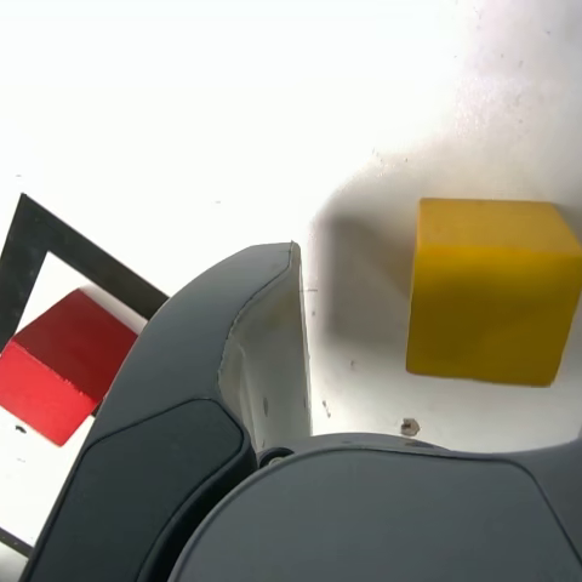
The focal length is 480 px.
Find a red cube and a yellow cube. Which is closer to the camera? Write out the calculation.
Red cube: at (53, 372), depth: about 17.7 cm
Yellow cube: at (498, 263), depth: about 11.5 cm
Comparison: 11.5 < 17.7
Answer: yellow cube
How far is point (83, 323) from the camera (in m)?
0.20
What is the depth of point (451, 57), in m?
0.13
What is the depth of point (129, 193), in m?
0.18
